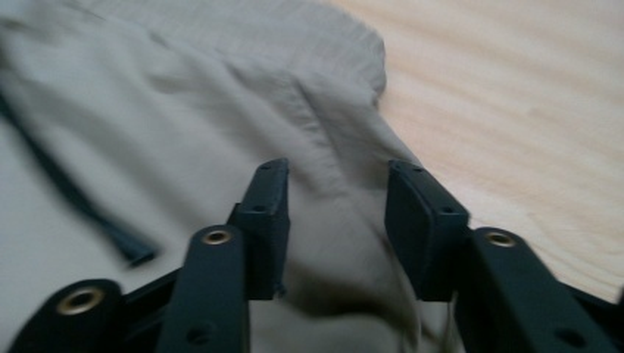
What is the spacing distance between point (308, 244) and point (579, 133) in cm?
16.1

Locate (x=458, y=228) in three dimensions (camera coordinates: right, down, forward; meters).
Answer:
(0.034, 0.012, 0.073)

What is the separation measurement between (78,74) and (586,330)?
0.21 metres

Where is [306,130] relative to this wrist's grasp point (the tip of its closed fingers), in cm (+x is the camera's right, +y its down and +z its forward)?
(-1.1, -2.8, 3.7)

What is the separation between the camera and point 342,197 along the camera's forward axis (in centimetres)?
13.1

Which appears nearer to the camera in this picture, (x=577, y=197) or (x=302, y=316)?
(x=302, y=316)

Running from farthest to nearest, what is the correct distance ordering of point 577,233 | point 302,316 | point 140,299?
point 577,233 → point 302,316 → point 140,299

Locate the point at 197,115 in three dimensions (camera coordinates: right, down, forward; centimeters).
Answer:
(-5.4, -2.9, 15.3)

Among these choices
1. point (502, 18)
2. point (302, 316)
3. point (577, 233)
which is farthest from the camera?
point (502, 18)

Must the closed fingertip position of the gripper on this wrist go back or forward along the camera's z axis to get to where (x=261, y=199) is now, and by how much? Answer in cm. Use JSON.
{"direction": "back", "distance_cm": 3.3}

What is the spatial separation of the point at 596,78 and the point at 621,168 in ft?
0.21

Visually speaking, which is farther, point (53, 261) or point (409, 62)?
point (409, 62)

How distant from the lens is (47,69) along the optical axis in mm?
162

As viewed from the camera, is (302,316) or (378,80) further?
(378,80)

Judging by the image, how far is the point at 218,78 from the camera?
6.45 inches

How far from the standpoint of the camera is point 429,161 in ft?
0.50

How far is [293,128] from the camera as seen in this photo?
0.490ft

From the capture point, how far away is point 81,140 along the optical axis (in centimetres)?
14.0

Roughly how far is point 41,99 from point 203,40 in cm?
8.3

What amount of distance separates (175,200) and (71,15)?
0.14 metres

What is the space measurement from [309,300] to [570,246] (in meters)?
0.12

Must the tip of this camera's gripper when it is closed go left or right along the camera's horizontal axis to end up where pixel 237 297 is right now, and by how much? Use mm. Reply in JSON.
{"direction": "left", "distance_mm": 21}

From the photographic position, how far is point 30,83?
15.7cm

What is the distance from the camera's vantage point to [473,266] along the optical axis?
67mm

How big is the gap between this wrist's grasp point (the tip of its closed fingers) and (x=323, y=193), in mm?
20

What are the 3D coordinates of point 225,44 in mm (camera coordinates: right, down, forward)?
(-47, -72, 174)

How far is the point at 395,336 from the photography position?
0.327 ft
